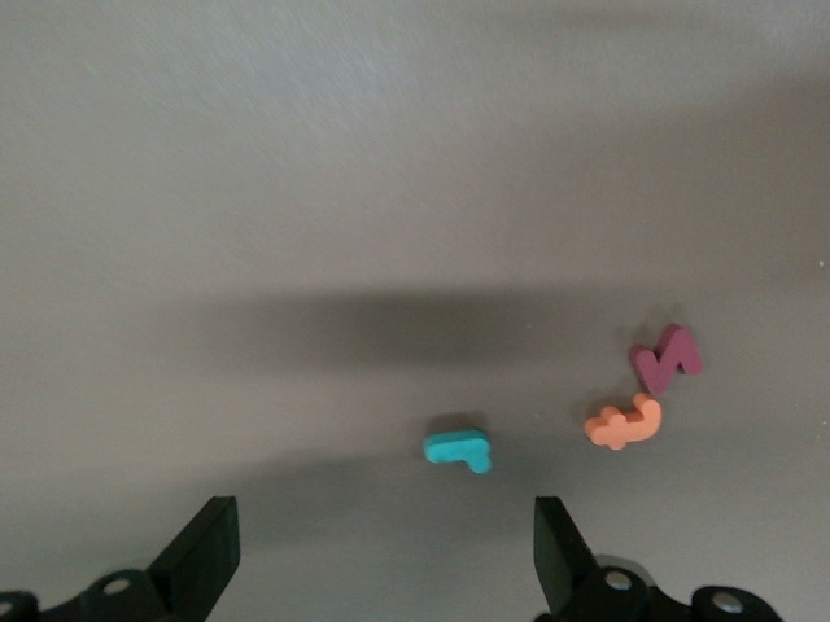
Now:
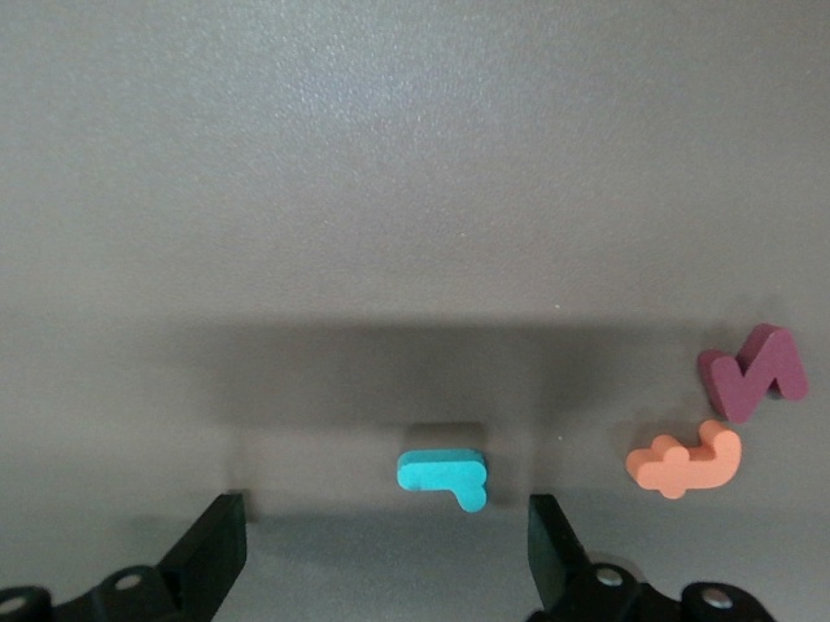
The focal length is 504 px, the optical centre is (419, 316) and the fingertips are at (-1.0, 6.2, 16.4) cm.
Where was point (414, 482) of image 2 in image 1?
[438, 457]
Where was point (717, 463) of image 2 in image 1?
[645, 422]
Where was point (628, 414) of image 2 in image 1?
[583, 394]
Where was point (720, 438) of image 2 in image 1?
[646, 405]
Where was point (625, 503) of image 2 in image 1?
[585, 456]
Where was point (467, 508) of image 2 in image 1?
[476, 470]
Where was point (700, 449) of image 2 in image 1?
[634, 413]
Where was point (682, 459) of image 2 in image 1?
[622, 422]
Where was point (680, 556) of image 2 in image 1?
[625, 489]
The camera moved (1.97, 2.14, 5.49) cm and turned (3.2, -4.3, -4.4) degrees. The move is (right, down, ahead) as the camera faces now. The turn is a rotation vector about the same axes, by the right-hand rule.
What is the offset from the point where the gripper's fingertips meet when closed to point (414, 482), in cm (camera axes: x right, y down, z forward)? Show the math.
Match in image 1: (438, 457)
Lens distortion: small
With the camera's turn undone = (438, 457) rotated by (-3.2, 4.3, 4.4) degrees = (464, 491)
Disparity in x = 464 − 414 = 50 px
Pixels from centre = 464 − 419 = 45 px
Depth = (focal length × move right − pixels from centre × move ahead) ÷ disparity = (504 × 1.97 − 45 × 5.49) ÷ 50 = (992.88 − 247.05) ÷ 50 = 745.83 ÷ 50 = 14.9 cm
Right of the camera = (x − centre x) × depth ÷ focal length = (414 − 419) × 14.9 ÷ 504 = -0.1 cm
Down from the camera = (y − centre y) × depth ÷ focal length = (482 − 316) × 14.9 ÷ 504 = 4.9 cm
Offset = (right, down, depth) − fingertips = (-0.1, 4.9, 14.9) − (-1.0, 6.2, 16.4) = (0.9, -1.3, -1.5) cm
Between the fingers? maybe
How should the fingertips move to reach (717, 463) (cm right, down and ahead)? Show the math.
Match in image 1: (645, 422)
Lens distortion: small
With the camera's turn undone = (645, 422) rotated by (-3.2, 4.3, 4.4) degrees = (685, 476)
Disparity in x = 685 − 717 = -32 px
Pixels from centre = 685 − 419 = 266 px
Depth = (focal length × move right − pixels from centre × move ahead) ÷ disparity = (504 × 1.97 − 266 × 5.49) ÷ (-32) = (992.88 − 1460.34) ÷ (-32) = -467.46 ÷ (-32) = 14.6 cm
Right of the camera ≈ 8.8 cm
Down from the camera ≈ 4.3 cm
Offset = (right, down, depth) − fingertips = (8.8, 4.3, 14.6) − (-1.0, 6.2, 16.4) = (9.8, -1.9, -1.8) cm
Between the fingers? no
